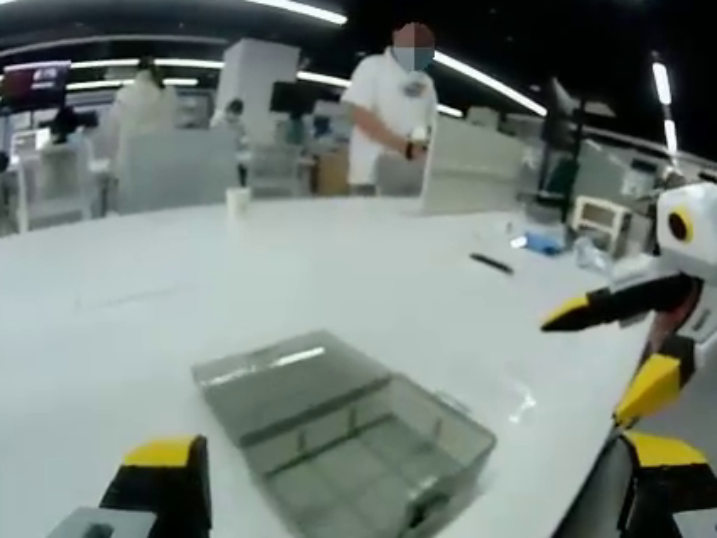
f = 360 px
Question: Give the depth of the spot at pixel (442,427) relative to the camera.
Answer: ~283 millimeters

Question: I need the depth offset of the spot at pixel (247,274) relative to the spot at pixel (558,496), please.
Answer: ~391 millimeters

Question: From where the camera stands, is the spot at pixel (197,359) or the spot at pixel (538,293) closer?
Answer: The spot at pixel (197,359)

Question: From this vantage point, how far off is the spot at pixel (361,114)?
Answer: ~1522 millimeters

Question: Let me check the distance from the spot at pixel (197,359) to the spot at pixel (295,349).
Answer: ~120 millimeters

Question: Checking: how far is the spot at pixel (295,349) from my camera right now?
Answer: ~384 millimeters

